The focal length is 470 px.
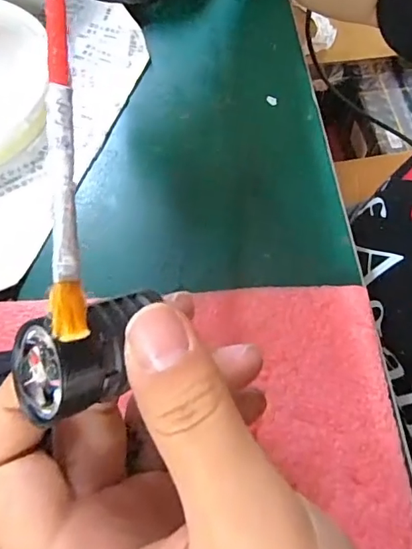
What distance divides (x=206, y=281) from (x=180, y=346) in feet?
0.366

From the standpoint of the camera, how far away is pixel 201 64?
26.8 centimetres

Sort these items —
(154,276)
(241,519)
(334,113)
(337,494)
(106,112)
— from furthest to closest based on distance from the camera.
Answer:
1. (334,113)
2. (106,112)
3. (154,276)
4. (337,494)
5. (241,519)

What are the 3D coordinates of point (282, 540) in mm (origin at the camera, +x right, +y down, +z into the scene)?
(17, 52, 115)

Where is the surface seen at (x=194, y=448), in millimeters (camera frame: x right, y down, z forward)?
(-1, 35, 117)

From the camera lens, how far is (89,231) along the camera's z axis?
236 mm

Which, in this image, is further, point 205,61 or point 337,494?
point 205,61

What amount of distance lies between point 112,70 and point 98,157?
0.196 feet

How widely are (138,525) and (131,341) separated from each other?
4.8cm

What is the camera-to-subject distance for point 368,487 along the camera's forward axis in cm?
19.2

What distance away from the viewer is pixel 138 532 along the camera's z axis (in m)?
0.137

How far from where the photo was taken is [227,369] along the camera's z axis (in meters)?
0.151

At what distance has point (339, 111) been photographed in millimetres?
840

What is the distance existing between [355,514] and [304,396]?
41 millimetres

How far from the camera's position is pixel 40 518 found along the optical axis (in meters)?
0.133

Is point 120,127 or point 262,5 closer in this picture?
point 120,127

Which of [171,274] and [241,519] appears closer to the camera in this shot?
[241,519]

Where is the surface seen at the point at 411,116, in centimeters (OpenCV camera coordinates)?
(38.4, -29.3, 79.8)

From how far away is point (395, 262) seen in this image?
0.314m

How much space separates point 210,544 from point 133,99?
0.696ft

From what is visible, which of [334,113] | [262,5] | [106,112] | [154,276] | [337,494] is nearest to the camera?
[337,494]

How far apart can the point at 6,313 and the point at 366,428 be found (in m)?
0.152

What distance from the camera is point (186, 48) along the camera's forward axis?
270 mm
